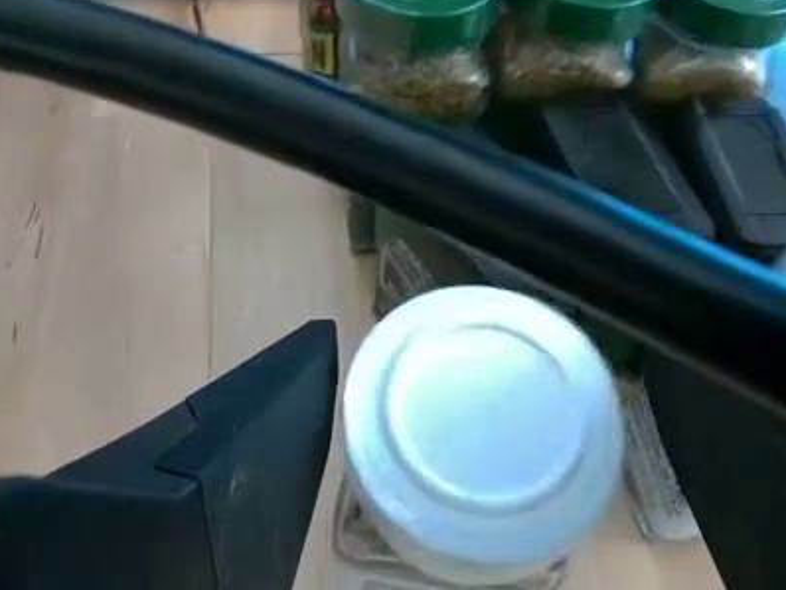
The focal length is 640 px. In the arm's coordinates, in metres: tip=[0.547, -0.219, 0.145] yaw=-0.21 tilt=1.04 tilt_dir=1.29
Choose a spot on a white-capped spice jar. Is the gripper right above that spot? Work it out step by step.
White-capped spice jar: pixel (480, 423)
Spot straight below the gripper: (491, 347)
Gap right in the picture ≈ -0.004 m
Gap up in the picture ≈ -0.017 m
Picture right, in the arm's axes = (cos(yaw), sin(yaw)) = (cos(-0.21), sin(-0.21)) = (0.978, -0.208)
Picture up, in the arm's axes = (-sin(yaw), cos(yaw)) = (0.208, 0.978)
Move = gap right * picture right + gap up * picture up = -0.004 * (0.978, -0.208) + (-0.017) * (0.208, 0.978) = (-0.007, -0.016) m
Goal = tip + move = (0.547, -0.219) + (-0.007, -0.016) = (0.540, -0.235) m
Distance to move = sqrt((-0.007)^2 + (-0.016)^2) = 0.017 m
Lined up (within 0.02 m)? 0.017 < 0.02, so yes
